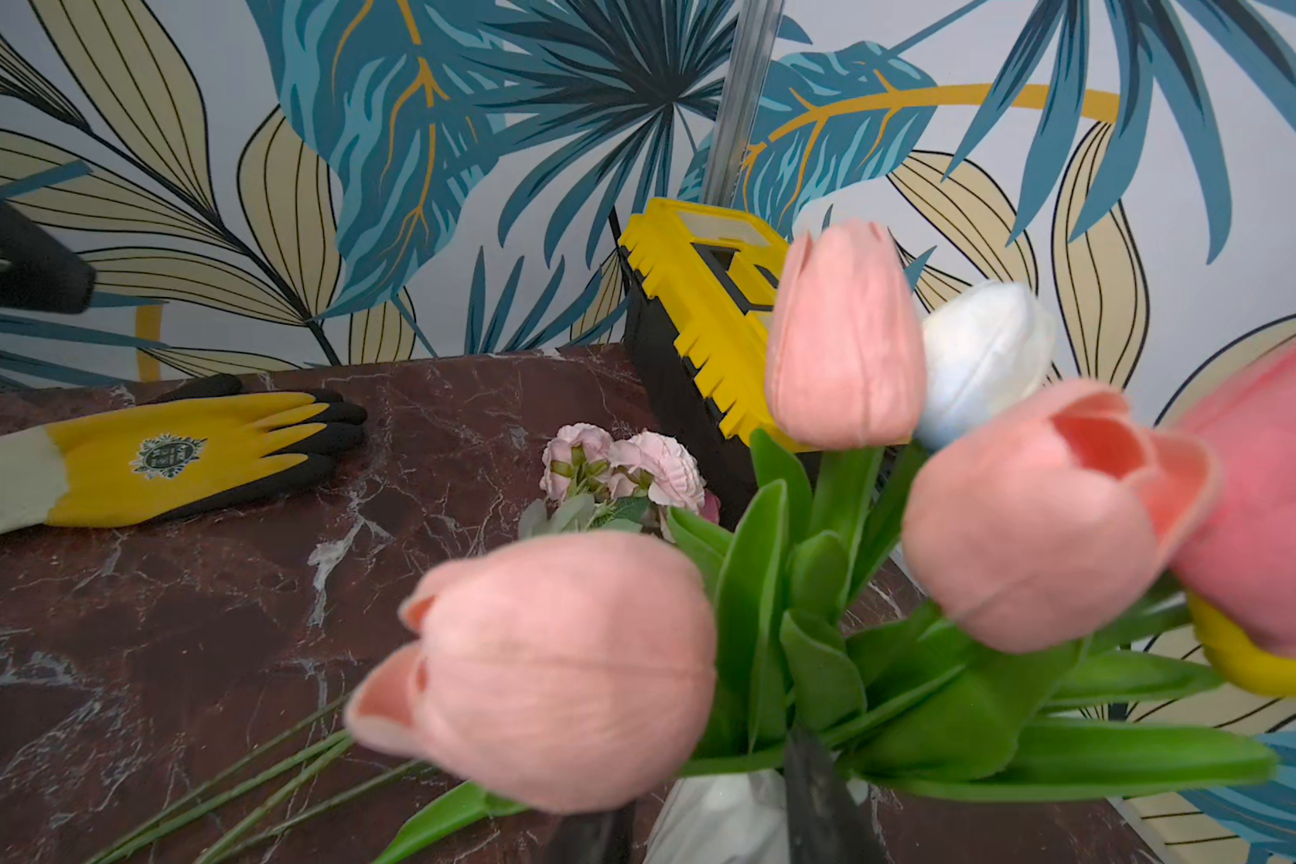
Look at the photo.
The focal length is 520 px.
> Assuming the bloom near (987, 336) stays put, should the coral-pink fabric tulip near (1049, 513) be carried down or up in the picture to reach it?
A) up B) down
A
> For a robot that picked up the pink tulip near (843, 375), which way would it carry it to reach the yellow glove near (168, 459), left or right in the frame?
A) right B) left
B
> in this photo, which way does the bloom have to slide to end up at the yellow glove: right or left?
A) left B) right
A
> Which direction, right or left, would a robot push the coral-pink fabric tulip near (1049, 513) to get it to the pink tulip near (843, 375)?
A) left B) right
A
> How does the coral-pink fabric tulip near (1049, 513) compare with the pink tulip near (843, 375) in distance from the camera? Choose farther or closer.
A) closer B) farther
A
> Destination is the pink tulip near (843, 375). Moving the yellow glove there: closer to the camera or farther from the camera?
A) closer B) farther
A
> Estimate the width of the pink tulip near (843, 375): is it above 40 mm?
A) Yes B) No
B
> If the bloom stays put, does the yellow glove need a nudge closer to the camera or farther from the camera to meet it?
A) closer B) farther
A
